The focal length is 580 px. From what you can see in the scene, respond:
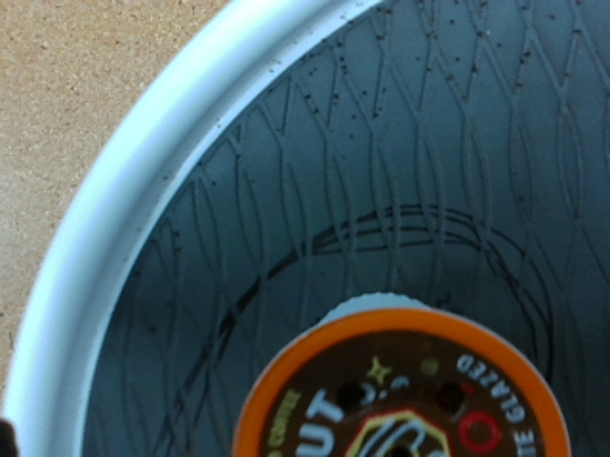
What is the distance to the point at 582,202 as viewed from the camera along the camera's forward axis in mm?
125

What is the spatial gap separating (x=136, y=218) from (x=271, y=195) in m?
0.03

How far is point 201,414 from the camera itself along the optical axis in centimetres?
13.7

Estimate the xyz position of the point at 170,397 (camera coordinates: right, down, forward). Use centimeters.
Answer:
(-3.4, 4.0, 13.7)

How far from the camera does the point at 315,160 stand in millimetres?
129

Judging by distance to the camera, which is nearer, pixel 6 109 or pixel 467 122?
pixel 467 122

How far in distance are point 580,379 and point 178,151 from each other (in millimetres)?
102

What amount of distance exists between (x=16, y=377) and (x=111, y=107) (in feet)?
0.69

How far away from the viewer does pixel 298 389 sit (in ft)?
0.29

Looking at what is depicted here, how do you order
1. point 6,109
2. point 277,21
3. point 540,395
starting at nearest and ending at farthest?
point 540,395 < point 277,21 < point 6,109

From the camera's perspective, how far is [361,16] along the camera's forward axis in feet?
0.41

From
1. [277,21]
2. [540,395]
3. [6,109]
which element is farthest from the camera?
[6,109]

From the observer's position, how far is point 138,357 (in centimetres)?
13.6

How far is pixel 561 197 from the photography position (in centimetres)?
12.6

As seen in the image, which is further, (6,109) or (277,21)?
(6,109)

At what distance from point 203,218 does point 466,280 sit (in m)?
0.06

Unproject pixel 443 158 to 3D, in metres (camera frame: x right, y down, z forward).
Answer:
(0.028, -0.015, 0.127)

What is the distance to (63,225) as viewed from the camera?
0.407 feet

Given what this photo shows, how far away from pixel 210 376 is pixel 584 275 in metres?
0.09

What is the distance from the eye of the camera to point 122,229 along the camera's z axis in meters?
0.13

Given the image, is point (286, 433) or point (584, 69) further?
point (584, 69)

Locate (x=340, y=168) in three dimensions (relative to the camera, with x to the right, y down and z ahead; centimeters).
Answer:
(0.6, -1.3, 12.9)

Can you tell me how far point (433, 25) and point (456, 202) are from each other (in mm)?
38
